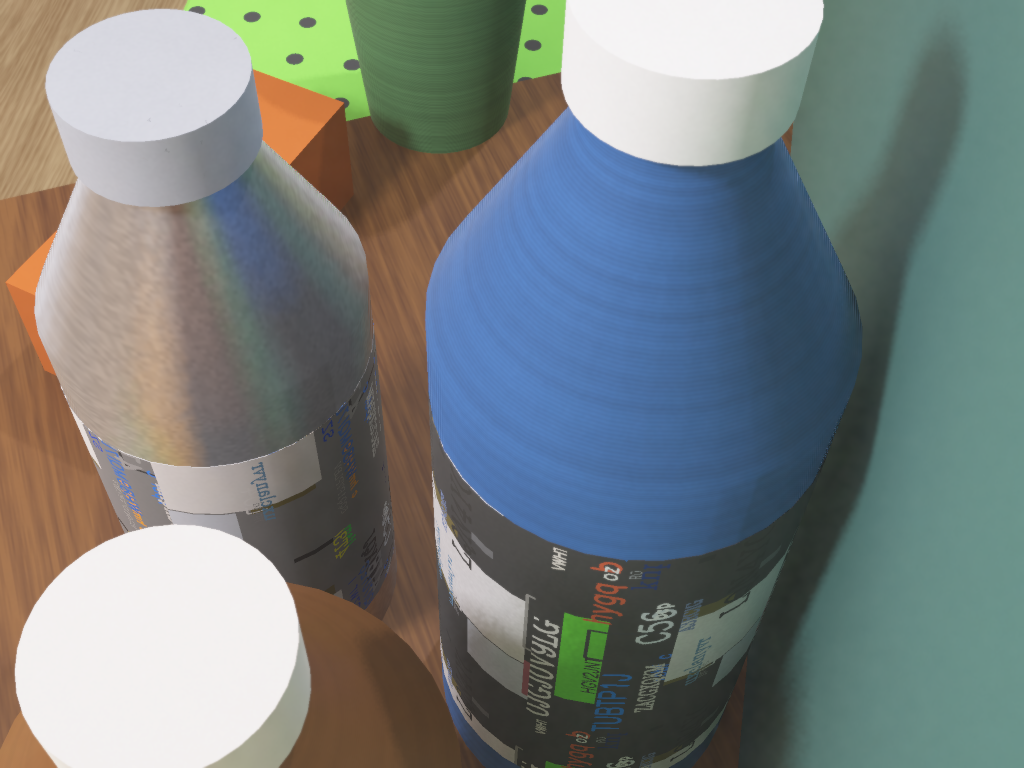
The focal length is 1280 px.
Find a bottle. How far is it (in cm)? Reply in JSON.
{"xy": [633, 389], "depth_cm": 16.9}
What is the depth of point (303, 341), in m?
0.21
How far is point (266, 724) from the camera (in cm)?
13.4
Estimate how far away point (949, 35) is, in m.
0.19
